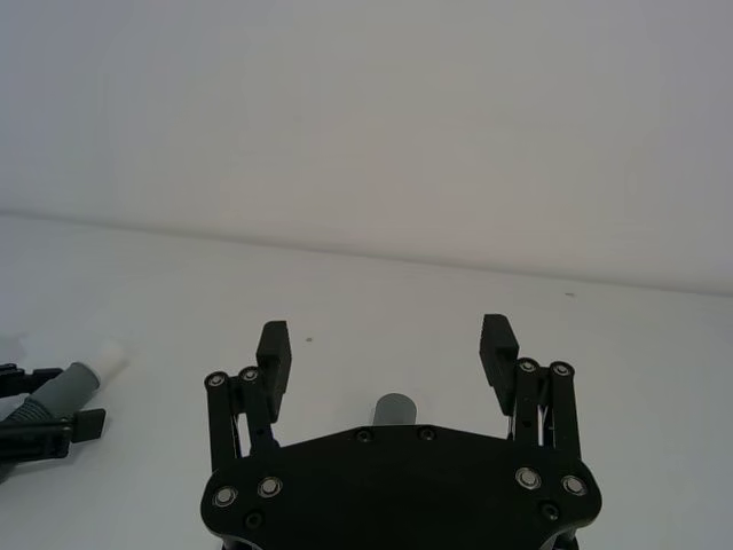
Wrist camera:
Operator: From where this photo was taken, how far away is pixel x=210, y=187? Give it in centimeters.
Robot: About 48.7 centimeters.
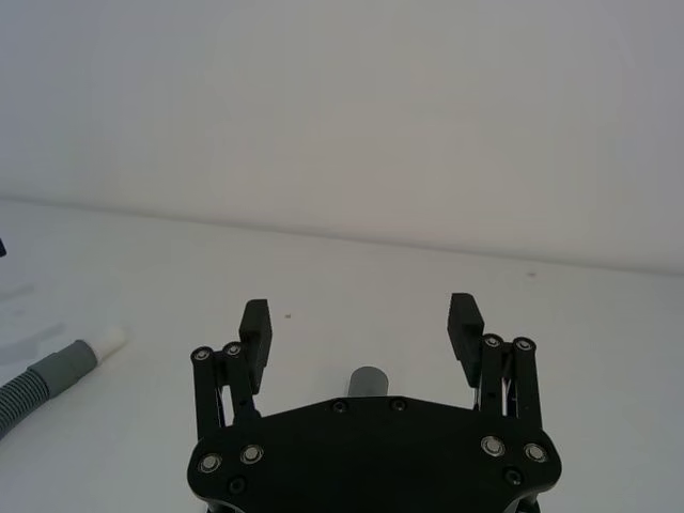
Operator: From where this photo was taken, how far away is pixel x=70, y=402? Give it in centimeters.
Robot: About 29.0 centimeters.
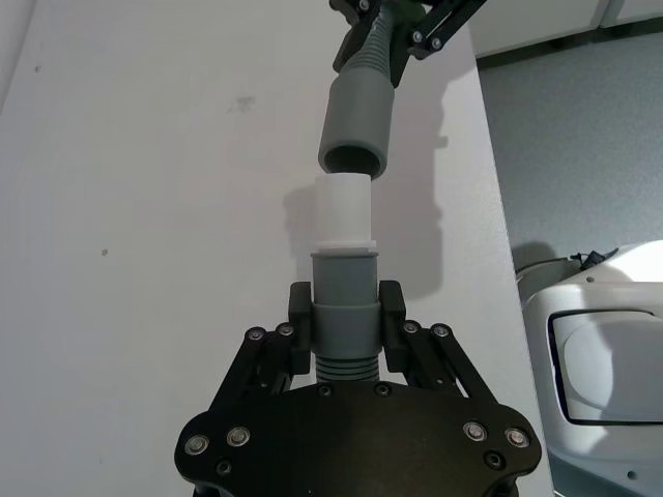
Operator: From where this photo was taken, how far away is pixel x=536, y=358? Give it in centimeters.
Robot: About 55.7 centimeters.
